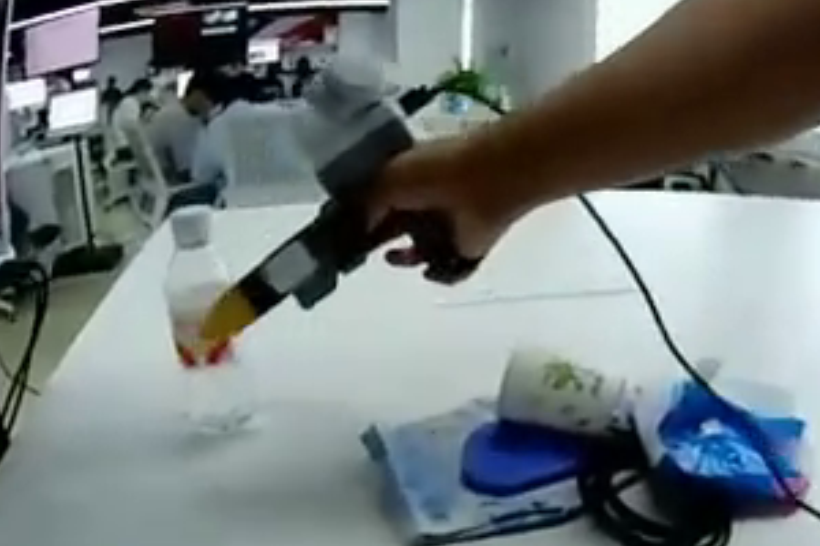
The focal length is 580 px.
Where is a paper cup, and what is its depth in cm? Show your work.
Position in the image: (550, 391)
Edges: (504, 381), (630, 405)
Size in the image = √((630 - 504)² + (405 - 381)²) = 128 px
Real size ≈ 9.4 cm
Depth = focal length × real size / size in the image = 580 × 9.4 / 128 = 42.6 cm
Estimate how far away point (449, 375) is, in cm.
53.5
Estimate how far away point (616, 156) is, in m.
0.280
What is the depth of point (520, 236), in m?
0.952
